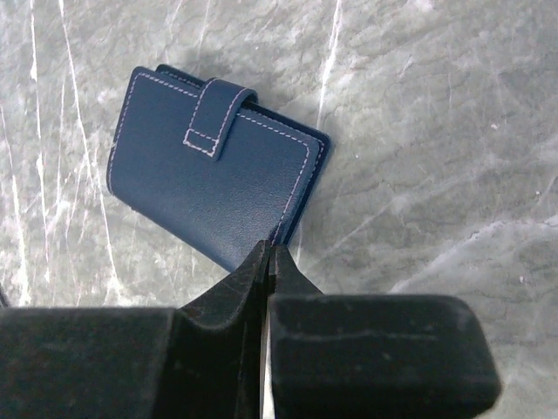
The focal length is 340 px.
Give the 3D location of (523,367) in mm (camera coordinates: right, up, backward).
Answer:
(85, -57, -121)

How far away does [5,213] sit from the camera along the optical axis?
11.21 inches

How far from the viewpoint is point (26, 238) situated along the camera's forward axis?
10.66 inches

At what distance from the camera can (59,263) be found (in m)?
0.250

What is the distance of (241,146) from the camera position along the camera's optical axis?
154 mm

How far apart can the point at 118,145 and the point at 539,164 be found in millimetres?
187

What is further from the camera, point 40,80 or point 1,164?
point 1,164

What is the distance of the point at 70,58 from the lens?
0.240 m

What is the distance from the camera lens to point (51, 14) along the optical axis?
0.249 metres

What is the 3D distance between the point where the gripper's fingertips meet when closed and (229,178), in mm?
38

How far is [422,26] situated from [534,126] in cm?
5.6

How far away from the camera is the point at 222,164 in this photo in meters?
0.158

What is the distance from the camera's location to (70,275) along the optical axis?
244 millimetres

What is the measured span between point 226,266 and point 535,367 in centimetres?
12.8

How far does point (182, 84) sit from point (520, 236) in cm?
15.6

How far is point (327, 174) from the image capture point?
0.154 m

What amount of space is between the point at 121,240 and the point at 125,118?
3.24 inches

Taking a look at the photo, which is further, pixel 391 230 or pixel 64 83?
pixel 64 83

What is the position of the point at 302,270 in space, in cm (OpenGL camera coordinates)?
(0.8, -2.9, -16.0)

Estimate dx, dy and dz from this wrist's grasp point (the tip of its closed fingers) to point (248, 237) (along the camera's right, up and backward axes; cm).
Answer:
(-1.4, 0.3, -0.7)

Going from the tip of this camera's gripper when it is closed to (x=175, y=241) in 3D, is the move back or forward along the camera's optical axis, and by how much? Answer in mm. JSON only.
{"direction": "forward", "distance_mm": 47}

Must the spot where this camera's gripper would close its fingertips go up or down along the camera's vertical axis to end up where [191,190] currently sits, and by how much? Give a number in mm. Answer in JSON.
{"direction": "up", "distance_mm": 25}

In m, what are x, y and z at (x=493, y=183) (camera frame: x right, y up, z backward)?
(0.076, 0.009, -0.124)

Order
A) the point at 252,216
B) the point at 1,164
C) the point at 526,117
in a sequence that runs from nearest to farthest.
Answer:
the point at 526,117 → the point at 252,216 → the point at 1,164

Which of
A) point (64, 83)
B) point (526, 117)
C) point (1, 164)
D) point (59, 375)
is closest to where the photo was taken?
point (59, 375)

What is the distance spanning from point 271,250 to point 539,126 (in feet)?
0.344
